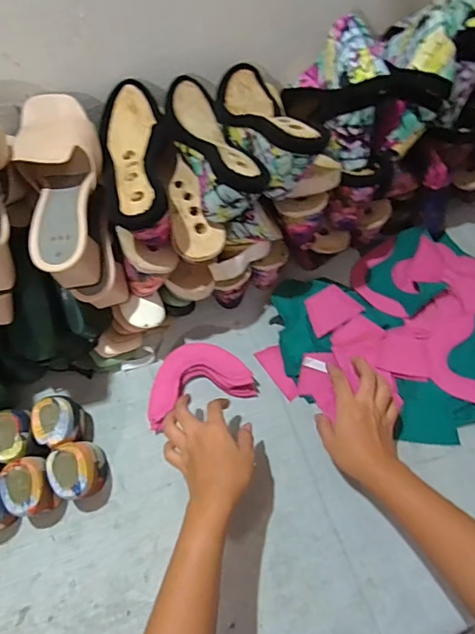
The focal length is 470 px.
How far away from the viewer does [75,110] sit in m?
0.54

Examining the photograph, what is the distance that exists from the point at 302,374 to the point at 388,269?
0.710ft

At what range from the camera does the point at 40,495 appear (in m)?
0.51

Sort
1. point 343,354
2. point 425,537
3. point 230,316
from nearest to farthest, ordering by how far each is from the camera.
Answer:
point 425,537 < point 343,354 < point 230,316

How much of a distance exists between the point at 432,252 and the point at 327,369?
25.2 centimetres

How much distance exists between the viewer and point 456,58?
53.3cm

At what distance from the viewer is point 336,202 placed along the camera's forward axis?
60.5 centimetres

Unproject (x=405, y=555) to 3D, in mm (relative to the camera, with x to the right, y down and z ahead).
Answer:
(184, 261, 509)

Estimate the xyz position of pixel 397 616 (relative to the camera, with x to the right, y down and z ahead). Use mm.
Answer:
(168, 313, 487)

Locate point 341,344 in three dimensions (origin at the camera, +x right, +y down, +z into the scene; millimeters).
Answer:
(138, 37, 618)

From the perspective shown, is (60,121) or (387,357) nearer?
(60,121)

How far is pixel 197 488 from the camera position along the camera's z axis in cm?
44.7

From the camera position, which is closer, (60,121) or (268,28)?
(60,121)

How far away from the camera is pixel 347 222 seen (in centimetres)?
62.2

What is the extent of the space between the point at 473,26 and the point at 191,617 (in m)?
0.64

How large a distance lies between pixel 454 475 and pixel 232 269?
36.5 cm

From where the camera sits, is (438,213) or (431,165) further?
(438,213)

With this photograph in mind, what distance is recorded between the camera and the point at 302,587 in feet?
1.65

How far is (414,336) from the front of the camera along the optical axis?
0.64 meters

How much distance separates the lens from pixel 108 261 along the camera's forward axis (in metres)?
0.52

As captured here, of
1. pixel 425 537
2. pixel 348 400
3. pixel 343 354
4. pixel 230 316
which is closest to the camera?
pixel 425 537

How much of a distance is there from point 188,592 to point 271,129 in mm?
428

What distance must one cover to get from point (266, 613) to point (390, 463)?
20.7 cm
